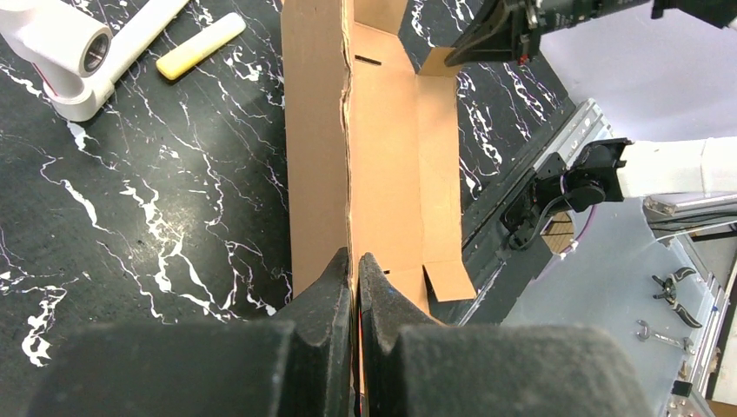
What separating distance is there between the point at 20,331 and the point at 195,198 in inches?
7.05

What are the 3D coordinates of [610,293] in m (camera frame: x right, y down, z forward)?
(0.452, 0.147, 0.676)

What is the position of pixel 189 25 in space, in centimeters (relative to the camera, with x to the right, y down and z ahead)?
(-19.6, -21.3, 42.5)

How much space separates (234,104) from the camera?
0.431m

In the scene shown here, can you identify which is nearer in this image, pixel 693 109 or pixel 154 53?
pixel 154 53

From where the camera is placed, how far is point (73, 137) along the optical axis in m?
0.354

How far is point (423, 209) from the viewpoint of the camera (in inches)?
19.04

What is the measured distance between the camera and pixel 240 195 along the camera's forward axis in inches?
16.31

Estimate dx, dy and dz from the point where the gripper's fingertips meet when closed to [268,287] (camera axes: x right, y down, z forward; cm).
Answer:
(-9.9, 6.4, 26.0)

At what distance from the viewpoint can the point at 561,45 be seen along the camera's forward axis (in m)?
0.724

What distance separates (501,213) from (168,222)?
0.469 metres

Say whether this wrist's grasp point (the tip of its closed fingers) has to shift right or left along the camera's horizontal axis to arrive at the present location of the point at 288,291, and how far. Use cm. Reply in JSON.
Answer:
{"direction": "left", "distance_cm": 7.8}

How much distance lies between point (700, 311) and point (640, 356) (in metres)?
0.241

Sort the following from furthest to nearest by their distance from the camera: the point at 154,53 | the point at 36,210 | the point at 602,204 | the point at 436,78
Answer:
the point at 602,204 > the point at 436,78 > the point at 154,53 > the point at 36,210

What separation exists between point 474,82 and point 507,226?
0.795 feet

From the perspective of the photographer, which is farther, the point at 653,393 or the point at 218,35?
the point at 653,393

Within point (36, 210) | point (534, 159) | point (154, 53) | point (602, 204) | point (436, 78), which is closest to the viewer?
point (36, 210)

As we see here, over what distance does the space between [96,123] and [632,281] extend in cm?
88.0

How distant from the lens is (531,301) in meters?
0.582

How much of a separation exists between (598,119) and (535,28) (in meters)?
0.505

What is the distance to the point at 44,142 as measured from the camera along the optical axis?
0.343 m

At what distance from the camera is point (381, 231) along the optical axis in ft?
1.460

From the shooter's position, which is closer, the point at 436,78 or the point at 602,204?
the point at 436,78

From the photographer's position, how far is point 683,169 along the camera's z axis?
44.4 cm

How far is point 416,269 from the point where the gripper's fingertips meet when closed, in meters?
0.335

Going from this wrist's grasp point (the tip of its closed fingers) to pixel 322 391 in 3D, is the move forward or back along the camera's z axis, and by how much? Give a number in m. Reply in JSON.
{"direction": "back", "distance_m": 0.095}

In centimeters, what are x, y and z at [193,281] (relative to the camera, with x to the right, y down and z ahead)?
(-16.9, 7.0, 37.7)
